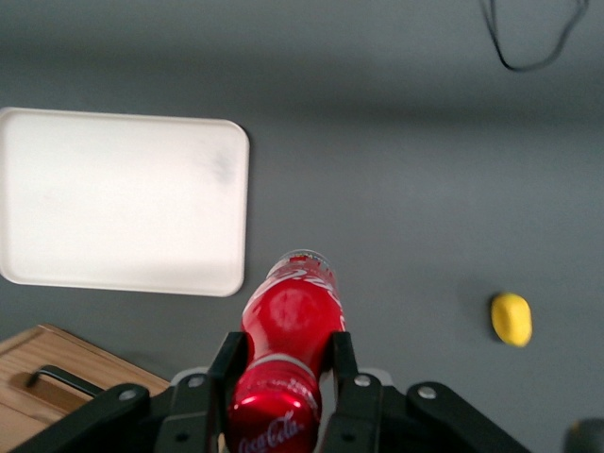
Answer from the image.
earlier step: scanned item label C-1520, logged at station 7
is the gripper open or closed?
it's closed around an object, with the jaws held apart by it.
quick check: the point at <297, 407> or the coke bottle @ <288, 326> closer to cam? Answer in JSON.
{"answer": "point at <297, 407>"}
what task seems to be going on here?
picking up and moving a coke bottle
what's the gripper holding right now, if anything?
it's holding a red coca-cola bottle.
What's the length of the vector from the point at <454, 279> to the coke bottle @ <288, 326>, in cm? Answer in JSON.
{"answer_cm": 49.1}
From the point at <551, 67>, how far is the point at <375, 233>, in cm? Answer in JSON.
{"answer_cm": 36.6}
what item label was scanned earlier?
the item label scanned was C-1520.
